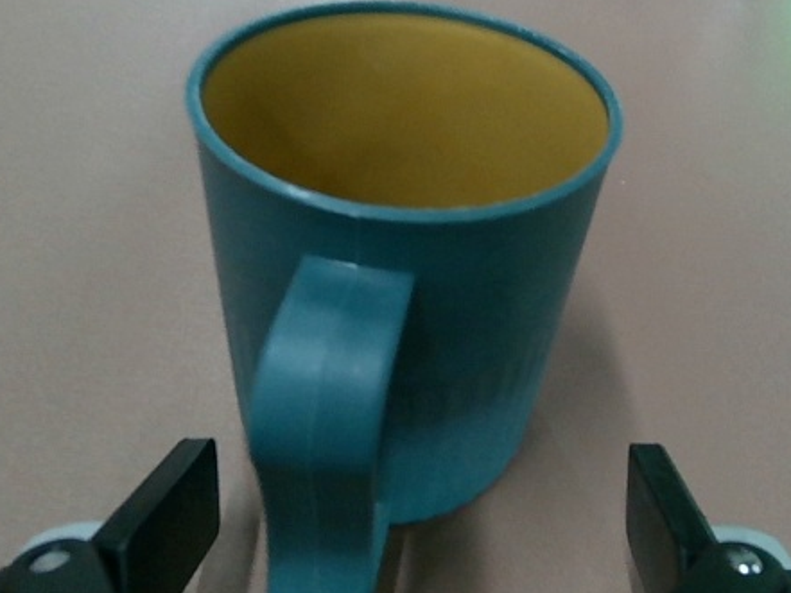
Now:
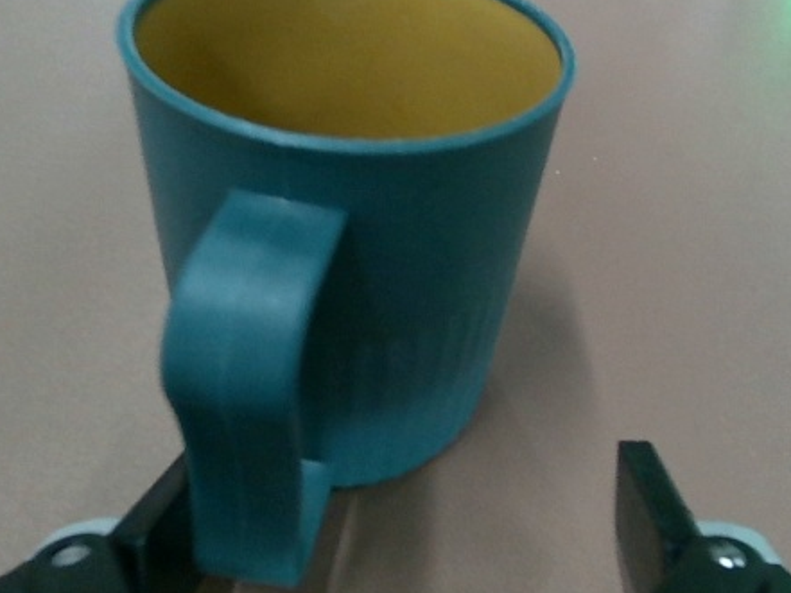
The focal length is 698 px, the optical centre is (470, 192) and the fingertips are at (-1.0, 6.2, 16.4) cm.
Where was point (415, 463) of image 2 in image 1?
[466, 498]
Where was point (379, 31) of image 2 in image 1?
[423, 78]
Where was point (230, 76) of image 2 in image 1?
[282, 126]
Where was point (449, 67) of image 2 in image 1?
[491, 112]
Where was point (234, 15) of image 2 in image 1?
[286, 69]
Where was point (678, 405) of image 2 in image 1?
[709, 424]
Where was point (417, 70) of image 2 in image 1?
[459, 115]
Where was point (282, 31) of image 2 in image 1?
[330, 81]
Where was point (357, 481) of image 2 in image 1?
[413, 517]
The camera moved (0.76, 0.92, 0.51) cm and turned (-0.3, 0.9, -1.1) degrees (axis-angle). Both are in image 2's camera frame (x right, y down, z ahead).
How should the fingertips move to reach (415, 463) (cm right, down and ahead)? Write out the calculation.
Match in image 1: (466, 498)
Lens distortion: small
Without the rotation = (466, 498) rotated by (0.3, -0.9, 1.1) degrees = (449, 493)
Shift in x = 449 − 415 = 34 px
Pixels from centre = 449 − 470 = -21 px
Depth = (focal length × move right − pixels from centre × move ahead) / shift = (698 × 0.76 − (-21) × 0.51) / 34 = (530.48 − (-10.71)) / 34 = 541.19 / 34 = 15.9 cm
Right of the camera = (x − centre x) × depth / focal length = (415 − 470) × 15.9 / 698 = -1.3 cm
Down from the camera = (y − centre y) × depth / focal length = (463 − 192) × 15.9 / 698 = 6.2 cm
Offset = (right, down, depth) − fingertips = (-1.3, 6.2, 15.9) − (-1.0, 6.2, 16.4) = (-0.3, 0.0, -0.5) cm
Would closing now pinch that exact spot? yes
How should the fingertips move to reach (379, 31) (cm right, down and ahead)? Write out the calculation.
Match in image 1: (423, 78)
Lens distortion: small
Without the rotation = (423, 78) rotated by (0.3, -0.9, 1.1) degrees = (414, 73)
Shift in y = 73 − 31 = 42 px
Pixels from centre = 73 − 192 = -119 px
Depth = (focal length × move down − pixels from centre × move ahead) / shift = (698 × 0.92 − (-119) × 0.51) / 42 = (642.16 − (-60.69)) / 42 = 702.85 / 42 = 16.7 cm
Right of the camera = (x − centre x) × depth / focal length = (379 − 470) × 16.7 / 698 = -2.2 cm
Down from the camera = (y − centre y) × depth / focal length = (31 − 192) × 16.7 / 698 = -3.9 cm
Offset = (right, down, depth) − fingertips = (-2.2, -3.9, 16.7) − (-1.0, 6.2, 16.4) = (-1.2, -10.1, 0.3) cm
Would closing now pinch that exact spot? no
